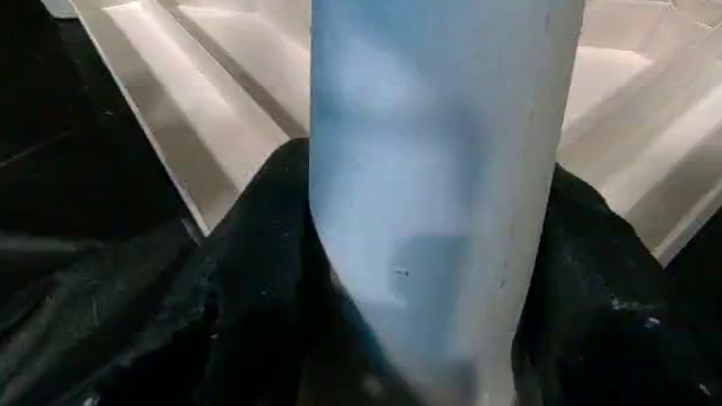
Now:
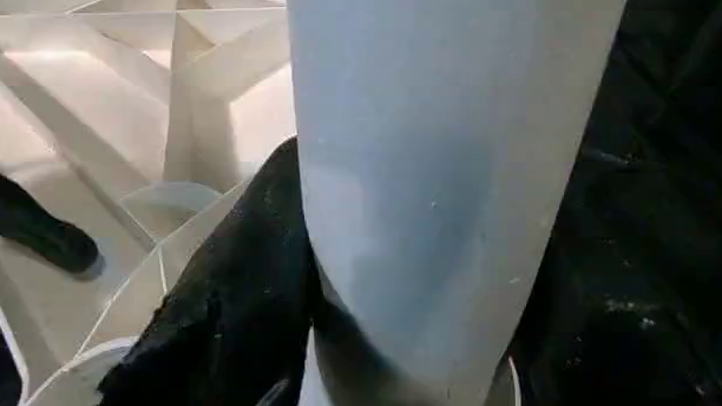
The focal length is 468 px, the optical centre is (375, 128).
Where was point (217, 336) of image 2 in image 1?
on the gripper
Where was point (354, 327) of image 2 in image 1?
on the gripper
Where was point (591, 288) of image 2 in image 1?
on the gripper
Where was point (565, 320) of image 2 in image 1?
on the gripper
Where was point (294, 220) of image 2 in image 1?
on the gripper
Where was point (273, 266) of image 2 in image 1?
on the gripper
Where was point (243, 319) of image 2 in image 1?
on the gripper
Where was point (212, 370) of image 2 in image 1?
on the gripper
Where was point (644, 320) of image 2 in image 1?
on the gripper
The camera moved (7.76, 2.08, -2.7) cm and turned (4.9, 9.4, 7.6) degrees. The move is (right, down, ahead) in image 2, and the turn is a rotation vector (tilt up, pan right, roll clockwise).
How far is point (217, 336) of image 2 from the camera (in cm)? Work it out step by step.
Match in image 1: it moves with the camera, so can't triangulate
Estimated depth: about 5.2 cm
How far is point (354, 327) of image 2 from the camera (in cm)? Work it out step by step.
Match in image 1: it moves with the camera, so can't triangulate
Estimated depth: about 6.9 cm
